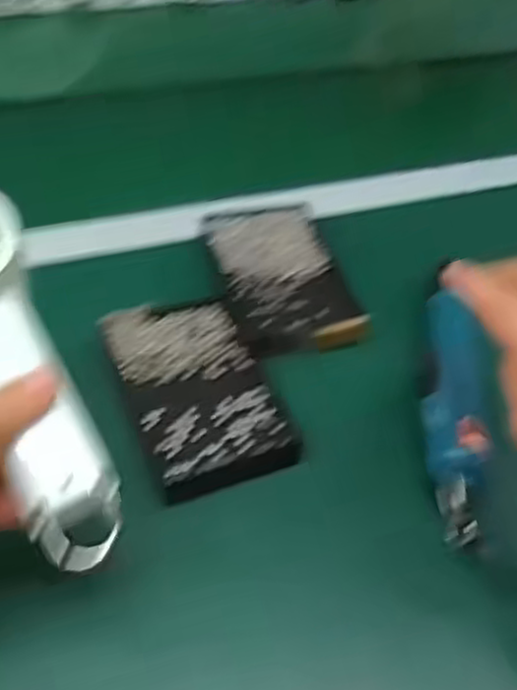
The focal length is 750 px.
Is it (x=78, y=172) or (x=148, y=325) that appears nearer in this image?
(x=148, y=325)

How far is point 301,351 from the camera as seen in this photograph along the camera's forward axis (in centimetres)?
51.1

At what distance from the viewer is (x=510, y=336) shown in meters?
0.392

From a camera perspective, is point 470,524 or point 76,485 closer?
point 76,485

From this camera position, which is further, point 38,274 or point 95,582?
point 38,274

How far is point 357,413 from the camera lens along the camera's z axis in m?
0.475

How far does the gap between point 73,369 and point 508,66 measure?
1.323 metres

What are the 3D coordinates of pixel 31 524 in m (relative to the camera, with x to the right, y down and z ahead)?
(-0.102, 0.081, 0.339)

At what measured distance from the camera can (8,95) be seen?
1275 millimetres

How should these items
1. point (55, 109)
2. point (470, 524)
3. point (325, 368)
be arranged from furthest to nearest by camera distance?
point (55, 109) → point (325, 368) → point (470, 524)

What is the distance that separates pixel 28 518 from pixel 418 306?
0.311m

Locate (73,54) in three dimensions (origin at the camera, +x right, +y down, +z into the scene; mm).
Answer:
(-318, -498, 1278)

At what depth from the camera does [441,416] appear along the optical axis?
459mm

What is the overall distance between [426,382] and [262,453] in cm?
11.6

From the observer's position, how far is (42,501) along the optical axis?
0.334 metres

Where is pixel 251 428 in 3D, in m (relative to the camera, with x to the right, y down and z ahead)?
(-0.004, 0.052, 0.466)

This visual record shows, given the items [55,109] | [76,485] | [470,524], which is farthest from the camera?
[55,109]

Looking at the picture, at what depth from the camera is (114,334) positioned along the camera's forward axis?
500 millimetres

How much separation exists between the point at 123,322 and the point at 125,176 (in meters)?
1.009

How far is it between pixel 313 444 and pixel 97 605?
0.513 ft

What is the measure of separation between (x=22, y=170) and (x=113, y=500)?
3.709 feet

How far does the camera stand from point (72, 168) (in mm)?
1389

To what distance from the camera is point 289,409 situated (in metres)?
0.475
